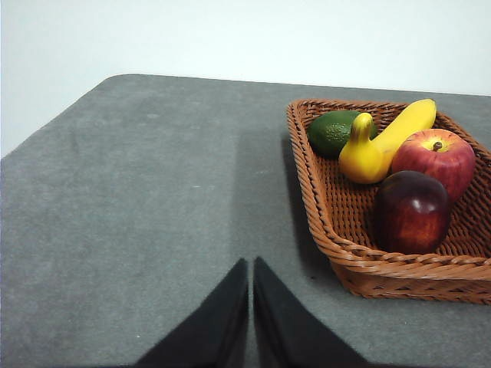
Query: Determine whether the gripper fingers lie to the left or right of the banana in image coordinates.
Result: left
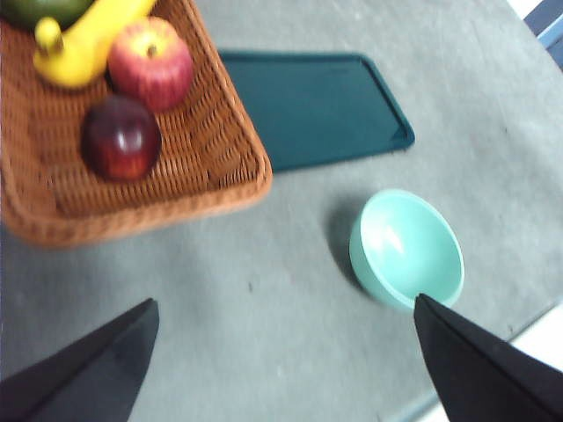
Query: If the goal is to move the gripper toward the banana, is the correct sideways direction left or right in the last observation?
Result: left
